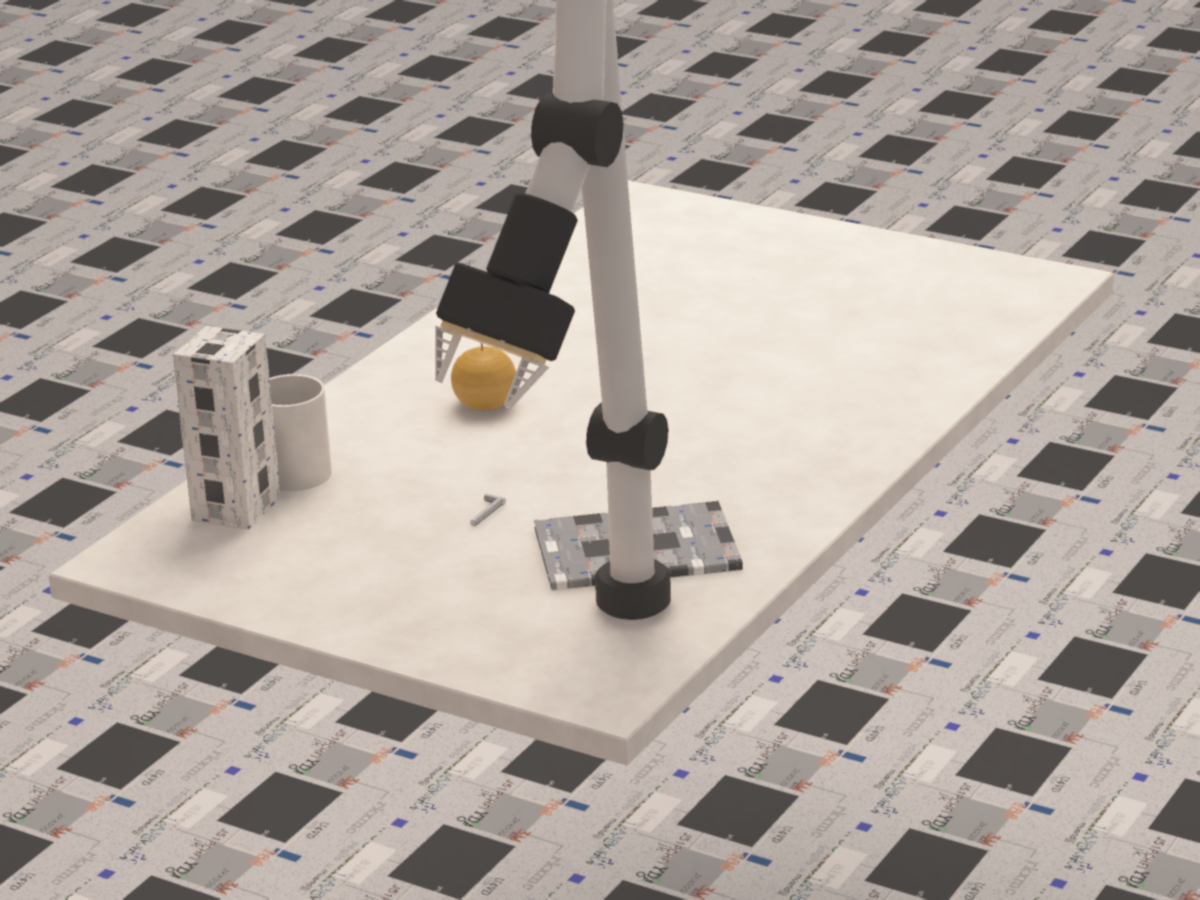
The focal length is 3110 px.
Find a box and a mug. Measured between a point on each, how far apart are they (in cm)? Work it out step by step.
Box: pixel (227, 427), depth ≈ 320.3 cm
Mug: pixel (300, 431), depth ≈ 329.7 cm
Gap across the image ≈ 6.6 cm
Depth gap = 329.7 - 320.3 = 9.4 cm
Distance = √(gap across the image² + depth gap²) = √(6.6² + 9.4²) = 11.5 cm
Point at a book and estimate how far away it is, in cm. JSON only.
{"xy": [674, 543], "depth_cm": 317.4}
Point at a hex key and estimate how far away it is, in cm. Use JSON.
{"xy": [489, 509], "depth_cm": 326.0}
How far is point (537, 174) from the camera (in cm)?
268.2
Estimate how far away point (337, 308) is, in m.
5.983
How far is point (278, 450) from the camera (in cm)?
330.7
